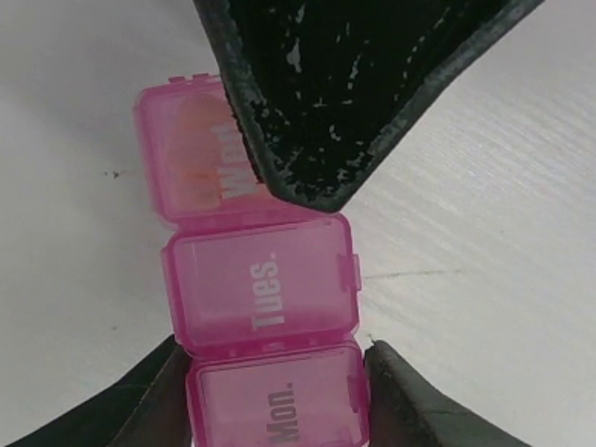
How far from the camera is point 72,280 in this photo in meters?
0.177

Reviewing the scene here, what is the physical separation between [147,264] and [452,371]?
0.332ft

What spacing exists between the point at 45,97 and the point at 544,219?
0.498 ft

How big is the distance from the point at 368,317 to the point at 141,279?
70mm

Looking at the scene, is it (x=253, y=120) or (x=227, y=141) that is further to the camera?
(x=227, y=141)

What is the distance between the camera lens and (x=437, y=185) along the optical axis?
18.2cm

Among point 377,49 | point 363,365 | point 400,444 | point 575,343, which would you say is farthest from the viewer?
point 575,343

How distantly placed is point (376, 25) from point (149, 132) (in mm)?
58

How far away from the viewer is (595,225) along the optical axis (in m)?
0.187

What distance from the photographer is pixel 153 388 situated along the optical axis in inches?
4.12

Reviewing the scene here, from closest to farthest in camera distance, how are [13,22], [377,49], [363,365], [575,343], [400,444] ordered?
[377,49], [400,444], [363,365], [13,22], [575,343]

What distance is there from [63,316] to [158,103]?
0.306 ft

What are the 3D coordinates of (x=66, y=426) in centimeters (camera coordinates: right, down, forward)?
(-3.5, 3.1, 8.7)

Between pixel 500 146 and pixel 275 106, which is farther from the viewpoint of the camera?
pixel 500 146

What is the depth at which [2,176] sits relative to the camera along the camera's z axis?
0.172m

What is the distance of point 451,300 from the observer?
18.6cm

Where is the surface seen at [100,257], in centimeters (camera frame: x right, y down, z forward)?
(-5.9, 1.0, 17.7)

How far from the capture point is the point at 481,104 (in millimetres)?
180

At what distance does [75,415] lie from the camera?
0.301ft

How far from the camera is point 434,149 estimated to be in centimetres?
18.1

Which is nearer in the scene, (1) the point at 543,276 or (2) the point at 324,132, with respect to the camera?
(2) the point at 324,132

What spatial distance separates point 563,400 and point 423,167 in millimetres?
90

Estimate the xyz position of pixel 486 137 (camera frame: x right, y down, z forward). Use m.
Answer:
(0.055, -0.025, 0.181)
